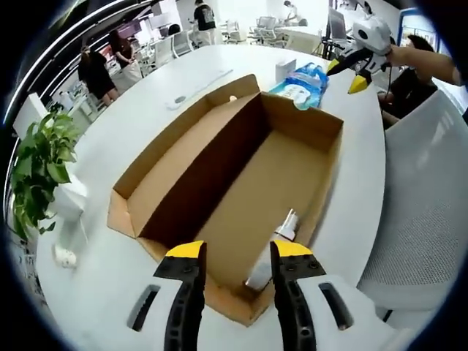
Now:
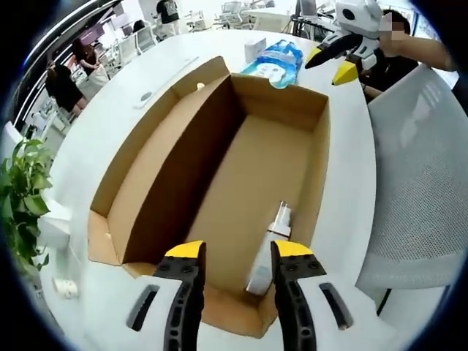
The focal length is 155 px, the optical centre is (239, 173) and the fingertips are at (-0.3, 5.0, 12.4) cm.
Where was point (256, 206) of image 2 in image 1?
[268, 210]
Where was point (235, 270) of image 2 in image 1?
[238, 265]
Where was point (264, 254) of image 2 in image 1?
[267, 253]
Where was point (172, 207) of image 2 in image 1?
[194, 199]
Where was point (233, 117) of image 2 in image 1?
[259, 130]
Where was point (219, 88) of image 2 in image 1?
[249, 103]
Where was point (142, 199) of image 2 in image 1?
[167, 190]
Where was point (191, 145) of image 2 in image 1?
[219, 149]
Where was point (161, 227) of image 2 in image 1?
[180, 214]
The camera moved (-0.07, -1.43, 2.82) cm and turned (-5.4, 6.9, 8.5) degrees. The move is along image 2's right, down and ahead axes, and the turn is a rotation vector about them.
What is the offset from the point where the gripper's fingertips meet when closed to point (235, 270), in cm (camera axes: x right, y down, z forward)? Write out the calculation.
Same point in image 1: (238, 265)
Lens distortion: too large to triangulate
Depth ≈ 17.4 cm
Right of the camera ≈ -0.5 cm
Down from the camera ≈ 12.8 cm
From the fingertips = (right, down, depth) − fingertips = (-0.5, 12.8, 17.4) − (-0.3, 5.0, 12.4) = (-0.2, 7.8, 5.0) cm
Is that point where the fingertips would close? no
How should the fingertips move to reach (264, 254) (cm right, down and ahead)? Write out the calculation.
Same point in image 1: (267, 253)
Lens distortion: large, but it mostly cancels out here
Corrected for the turn = (267, 253) rotated by (5.4, -6.9, -8.5) degrees = (257, 231)
Disparity in y = 231 − 254 = -23 px
Pixels from centre = 231 − 173 = 58 px
Depth = (focal length × move down − pixels from centre × move ahead) / disparity = (155 × (-1.43) − 58 × 2.82) / (-23) = (-221.65 − 163.56) / (-23) = -385.21 / (-23) = 16.7 cm
Right of the camera ≈ 3.1 cm
Down from the camera ≈ 9.8 cm
From the fingertips = (right, down, depth) − fingertips = (3.1, 9.8, 16.7) − (-0.3, 5.0, 12.4) = (3.4, 4.8, 4.3) cm
Is that point where the fingertips would close? no
